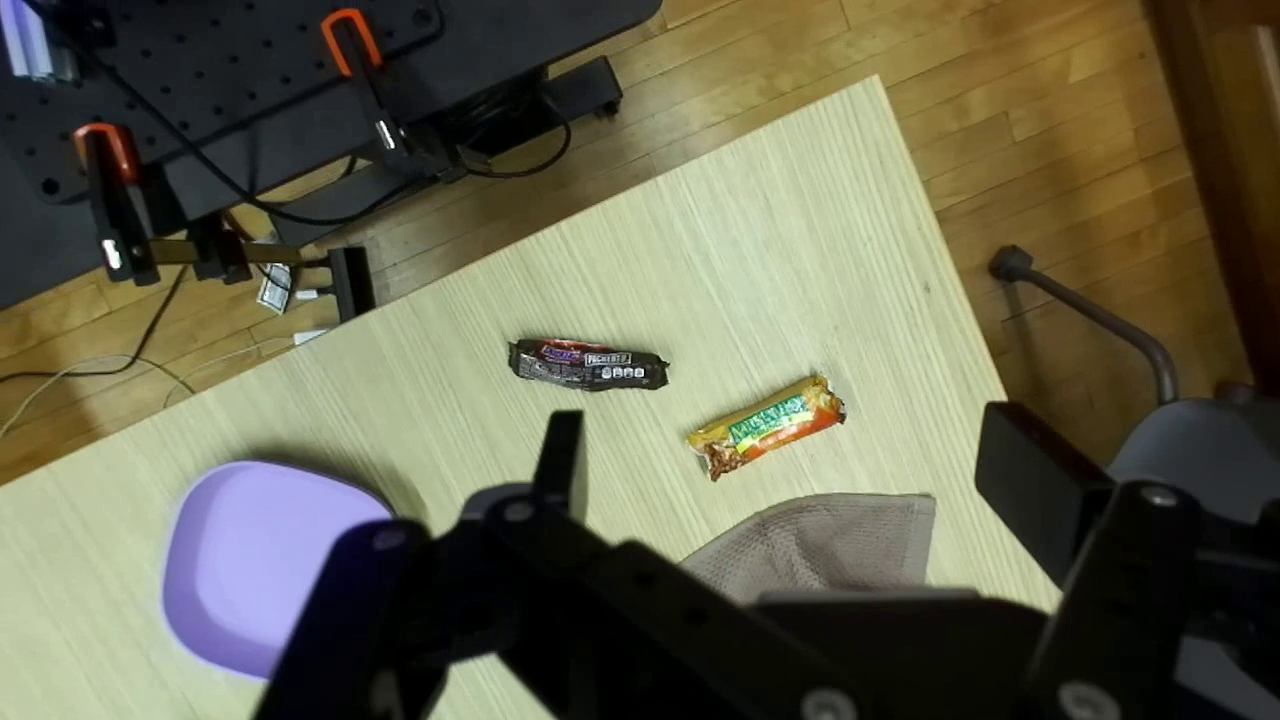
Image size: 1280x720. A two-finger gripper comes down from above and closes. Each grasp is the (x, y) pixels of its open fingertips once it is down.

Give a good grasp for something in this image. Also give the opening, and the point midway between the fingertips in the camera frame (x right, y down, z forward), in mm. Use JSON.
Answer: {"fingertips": [[86, 212], [161, 201]], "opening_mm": 50, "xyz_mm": [-354, -98, 495]}

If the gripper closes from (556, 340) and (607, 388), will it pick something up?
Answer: No

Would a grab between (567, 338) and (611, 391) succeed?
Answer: No

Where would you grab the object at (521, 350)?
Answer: [[586, 399], [593, 331]]

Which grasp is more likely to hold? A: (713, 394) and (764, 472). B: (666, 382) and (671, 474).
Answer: A

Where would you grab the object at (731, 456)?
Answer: [[750, 392], [778, 452]]

